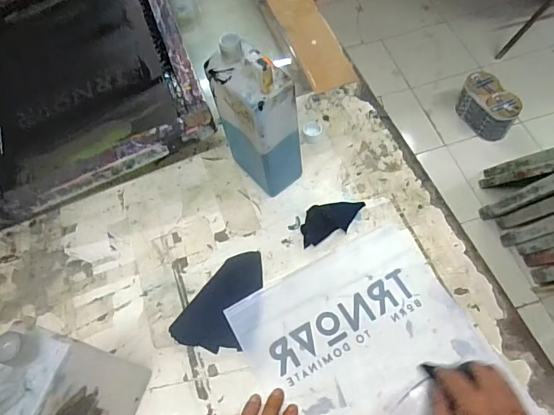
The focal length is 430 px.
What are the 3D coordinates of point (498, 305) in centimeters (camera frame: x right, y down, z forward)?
(26.3, 11.6, 50.7)

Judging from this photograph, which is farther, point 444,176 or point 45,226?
point 444,176

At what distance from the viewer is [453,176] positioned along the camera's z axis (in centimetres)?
145.3

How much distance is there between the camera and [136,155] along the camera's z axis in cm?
57.8

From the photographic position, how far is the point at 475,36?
1.689 meters

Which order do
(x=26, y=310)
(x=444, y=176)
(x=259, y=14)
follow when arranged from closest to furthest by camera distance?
(x=26, y=310) → (x=259, y=14) → (x=444, y=176)

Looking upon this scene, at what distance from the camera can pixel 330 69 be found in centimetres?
70.2

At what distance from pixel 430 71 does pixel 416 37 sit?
196mm

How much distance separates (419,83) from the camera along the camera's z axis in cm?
162.8

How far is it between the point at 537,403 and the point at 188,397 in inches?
15.01

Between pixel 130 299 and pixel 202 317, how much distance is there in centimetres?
10.2

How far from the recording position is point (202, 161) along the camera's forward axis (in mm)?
643

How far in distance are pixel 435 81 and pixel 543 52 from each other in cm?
41.3

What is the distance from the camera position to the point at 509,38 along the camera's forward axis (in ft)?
5.260

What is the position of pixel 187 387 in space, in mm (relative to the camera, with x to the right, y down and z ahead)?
(-104, 210, 498)

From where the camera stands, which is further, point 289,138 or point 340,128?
point 340,128

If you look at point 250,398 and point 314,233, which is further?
point 314,233

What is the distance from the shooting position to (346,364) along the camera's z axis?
495 millimetres

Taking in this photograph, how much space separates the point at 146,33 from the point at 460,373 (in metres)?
0.681

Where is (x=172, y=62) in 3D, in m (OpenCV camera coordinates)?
(-0.154, -0.214, 0.629)

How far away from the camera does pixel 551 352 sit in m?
1.198

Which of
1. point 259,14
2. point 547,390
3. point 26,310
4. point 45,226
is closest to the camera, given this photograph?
point 547,390

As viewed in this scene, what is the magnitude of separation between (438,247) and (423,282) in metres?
0.051
